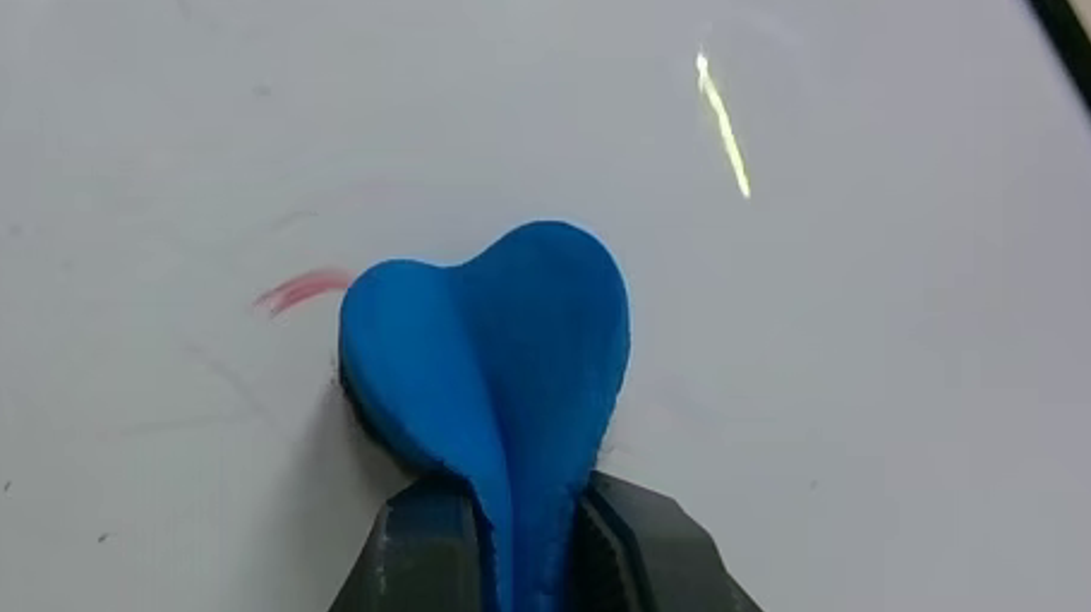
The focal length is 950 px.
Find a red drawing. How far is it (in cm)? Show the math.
Location: (298, 291)
Edges: (258, 306), (354, 270)
Apparent span = sqrt((354 - 258)^2 + (306 - 270)^2) = 103 px
Real span ≈ 1.3 cm
Distance = focal length * real span / apparent span = 950 * 1.3 / 103 = 12.0 cm
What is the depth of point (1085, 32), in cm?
13.2
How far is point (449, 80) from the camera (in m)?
0.124
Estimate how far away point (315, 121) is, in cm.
12.3
